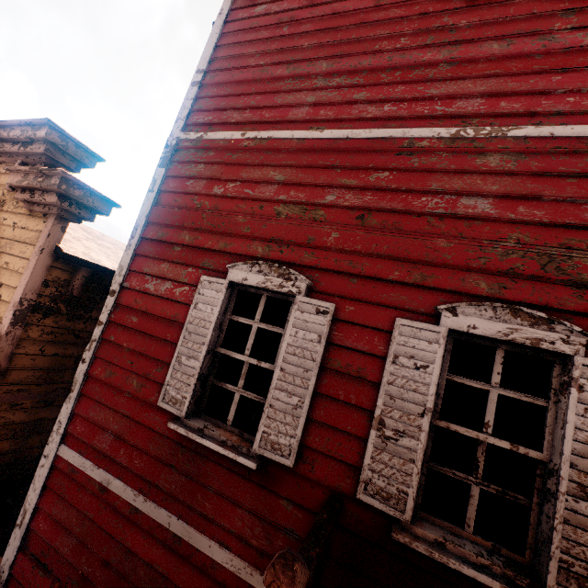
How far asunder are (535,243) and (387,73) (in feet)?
7.45

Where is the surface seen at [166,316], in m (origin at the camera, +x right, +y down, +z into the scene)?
(-1.39, 0.25, 3.21)

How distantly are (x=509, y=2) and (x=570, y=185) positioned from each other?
204 centimetres

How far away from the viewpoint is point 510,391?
6.79ft

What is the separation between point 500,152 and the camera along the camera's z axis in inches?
97.8

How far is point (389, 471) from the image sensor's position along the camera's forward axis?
6.95ft

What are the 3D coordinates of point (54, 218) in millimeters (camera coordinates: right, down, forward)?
(-3377, -1070, 4148)

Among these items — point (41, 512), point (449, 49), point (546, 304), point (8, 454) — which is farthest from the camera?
point (8, 454)

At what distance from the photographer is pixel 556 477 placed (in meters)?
1.82

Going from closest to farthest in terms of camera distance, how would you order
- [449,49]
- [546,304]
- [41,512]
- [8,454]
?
[546,304] → [449,49] → [41,512] → [8,454]

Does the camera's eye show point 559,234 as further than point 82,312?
No

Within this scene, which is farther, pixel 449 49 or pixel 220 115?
pixel 220 115

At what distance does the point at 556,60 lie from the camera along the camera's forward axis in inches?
99.3

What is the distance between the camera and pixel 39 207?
165 inches

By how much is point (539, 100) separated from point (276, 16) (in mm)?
3369

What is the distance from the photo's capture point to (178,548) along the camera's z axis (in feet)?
8.30

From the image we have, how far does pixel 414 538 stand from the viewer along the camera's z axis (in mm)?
1926

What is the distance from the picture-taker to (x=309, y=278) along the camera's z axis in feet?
9.07

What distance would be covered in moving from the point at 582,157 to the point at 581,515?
2.48 meters

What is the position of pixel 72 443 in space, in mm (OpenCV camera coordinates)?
(-2429, 1635, 3219)

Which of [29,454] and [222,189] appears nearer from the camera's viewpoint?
[222,189]

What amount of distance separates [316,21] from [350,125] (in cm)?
171

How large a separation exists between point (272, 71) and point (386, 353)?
11.9 ft
